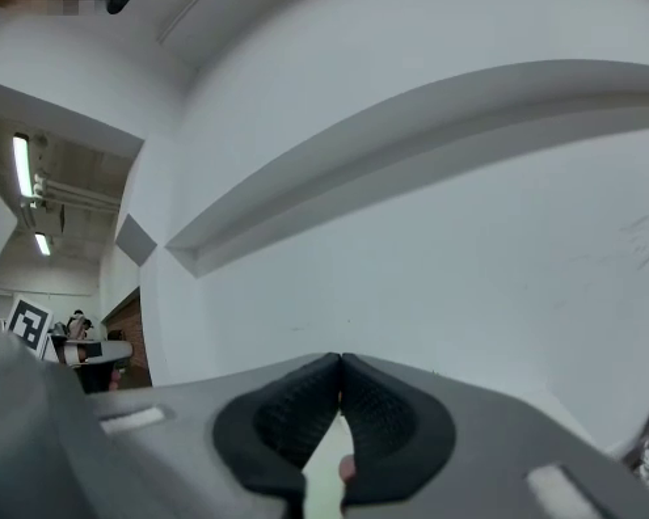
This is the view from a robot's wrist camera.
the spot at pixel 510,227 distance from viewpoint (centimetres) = 34.7
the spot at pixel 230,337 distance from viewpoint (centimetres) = 75.8
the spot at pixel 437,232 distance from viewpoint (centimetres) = 43.5
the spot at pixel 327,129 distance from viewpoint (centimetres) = 42.4
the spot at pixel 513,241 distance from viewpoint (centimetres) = 34.2
